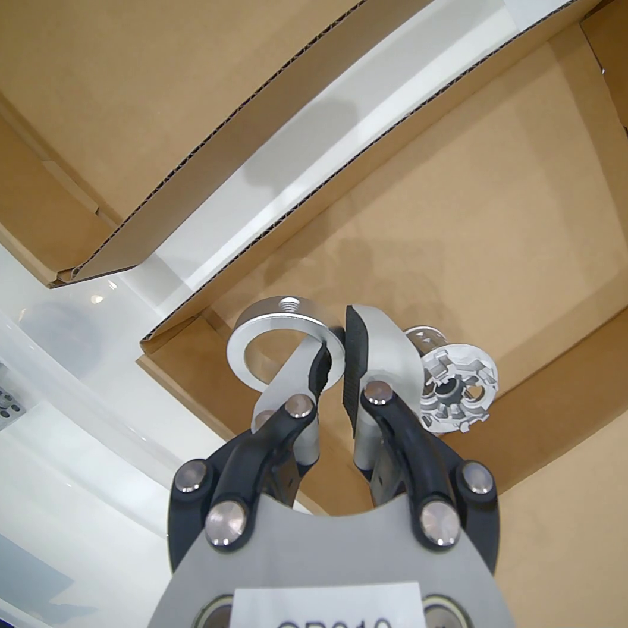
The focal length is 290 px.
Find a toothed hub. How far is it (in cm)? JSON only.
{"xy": [457, 386], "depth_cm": 17.2}
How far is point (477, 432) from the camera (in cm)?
23.3
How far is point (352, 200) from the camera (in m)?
0.180
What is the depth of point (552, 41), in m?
0.156
